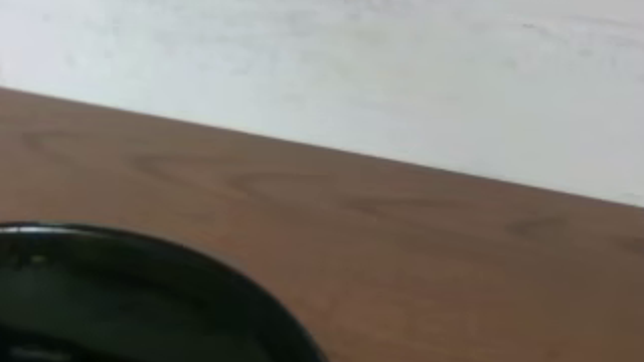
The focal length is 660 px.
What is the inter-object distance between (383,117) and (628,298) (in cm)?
28.1

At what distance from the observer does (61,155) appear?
1.940 ft

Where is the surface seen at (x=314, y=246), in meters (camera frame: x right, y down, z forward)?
(-0.004, 0.049, 0.483)

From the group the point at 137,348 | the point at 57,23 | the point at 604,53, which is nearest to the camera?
the point at 137,348

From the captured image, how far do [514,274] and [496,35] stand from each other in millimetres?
218

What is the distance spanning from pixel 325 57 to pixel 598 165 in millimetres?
271

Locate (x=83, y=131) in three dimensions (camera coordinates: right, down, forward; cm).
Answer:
(-22.3, -4.5, 64.0)

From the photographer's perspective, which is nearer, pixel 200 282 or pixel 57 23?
pixel 200 282

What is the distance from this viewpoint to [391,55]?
0.600 meters

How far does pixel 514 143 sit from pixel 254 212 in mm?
251

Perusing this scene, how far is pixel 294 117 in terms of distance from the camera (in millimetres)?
652

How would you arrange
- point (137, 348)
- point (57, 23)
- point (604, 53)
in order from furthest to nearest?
1. point (57, 23)
2. point (604, 53)
3. point (137, 348)

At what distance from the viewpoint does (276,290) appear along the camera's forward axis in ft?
1.402

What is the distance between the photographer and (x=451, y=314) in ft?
1.367

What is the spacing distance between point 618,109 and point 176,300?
40.7 cm

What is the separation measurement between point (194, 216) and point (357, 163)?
18.1cm

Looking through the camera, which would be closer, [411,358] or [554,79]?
[411,358]

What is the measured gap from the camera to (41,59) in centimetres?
69.3

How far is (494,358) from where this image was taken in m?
0.378

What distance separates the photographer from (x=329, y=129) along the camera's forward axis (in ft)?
2.122

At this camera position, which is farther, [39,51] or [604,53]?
[39,51]

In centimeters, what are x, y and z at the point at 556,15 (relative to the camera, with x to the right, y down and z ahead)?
(19.7, -13.8, 54.7)

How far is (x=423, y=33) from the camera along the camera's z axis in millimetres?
584
